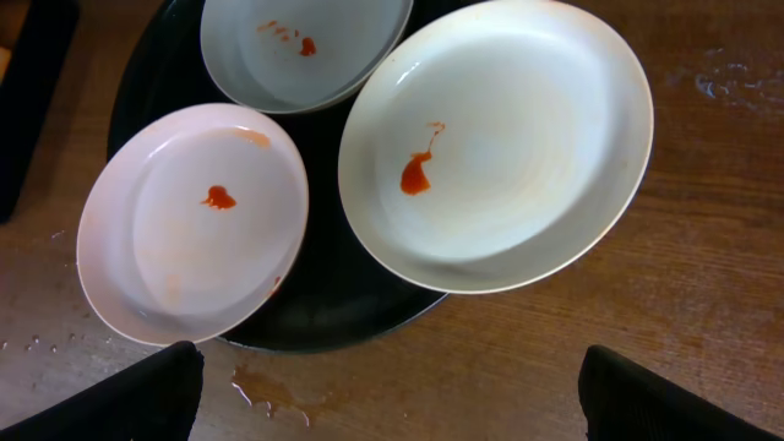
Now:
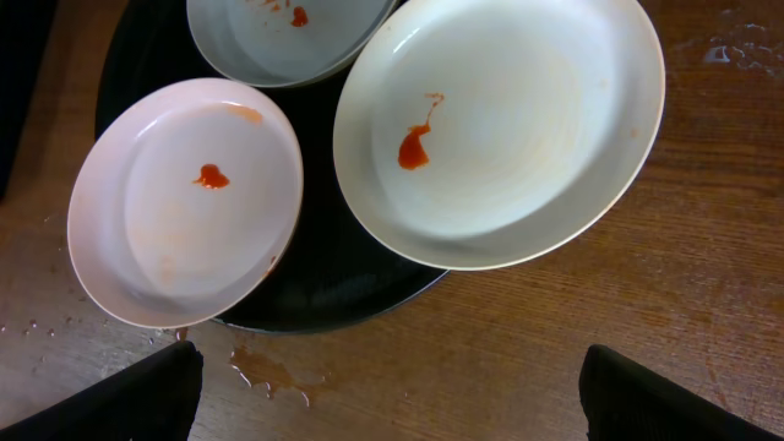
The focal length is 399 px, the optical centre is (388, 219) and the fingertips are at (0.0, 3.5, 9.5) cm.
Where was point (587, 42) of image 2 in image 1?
[579, 78]
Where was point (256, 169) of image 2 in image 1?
[262, 192]
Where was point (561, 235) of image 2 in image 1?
[558, 261]
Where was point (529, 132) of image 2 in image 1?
[526, 162]
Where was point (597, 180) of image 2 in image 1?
[591, 209]
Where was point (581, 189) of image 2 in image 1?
[576, 216]
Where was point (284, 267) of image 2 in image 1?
[288, 287]
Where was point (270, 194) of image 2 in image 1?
[275, 216]
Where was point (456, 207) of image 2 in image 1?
[456, 232]
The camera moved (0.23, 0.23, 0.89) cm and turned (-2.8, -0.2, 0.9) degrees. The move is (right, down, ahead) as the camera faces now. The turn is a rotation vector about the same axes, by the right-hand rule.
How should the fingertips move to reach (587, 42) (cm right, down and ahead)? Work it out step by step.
In image 1: (579, 78)
Lens distortion: small, but the shift is too small to rely on once the turn is undone
Depth by eye ~ 21.8 cm
Right of the camera ~ 11.0 cm
Down from the camera ~ -9.8 cm
Offset = (right, down, depth) - fingertips = (11.0, -9.8, 21.8) - (0.0, 3.5, 9.5) = (11.0, -13.3, 12.3) cm
Would the fingertips close on that exact spot? no
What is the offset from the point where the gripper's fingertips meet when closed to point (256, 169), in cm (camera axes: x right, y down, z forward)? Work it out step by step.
In image 1: (262, 192)
Lens distortion: small
With the camera's turn undone = (262, 192) rotated by (2.8, 0.2, -0.9) degrees = (262, 174)
Disparity in x = 262 - 256 = 6 px, too small to triangulate
Depth by eye ~ 29.3 cm
Right of the camera = (x - centre x) * depth / focal length = (256 - 388) * 29.3 / 399 = -9.7 cm
Down from the camera = (y - centre y) * depth / focal length = (169 - 219) * 29.3 / 399 = -3.7 cm
Offset = (right, down, depth) - fingertips = (-9.7, -3.7, 29.3) - (0.0, 3.5, 9.5) = (-9.7, -7.2, 19.8) cm
Would the fingertips close on that exact spot? no
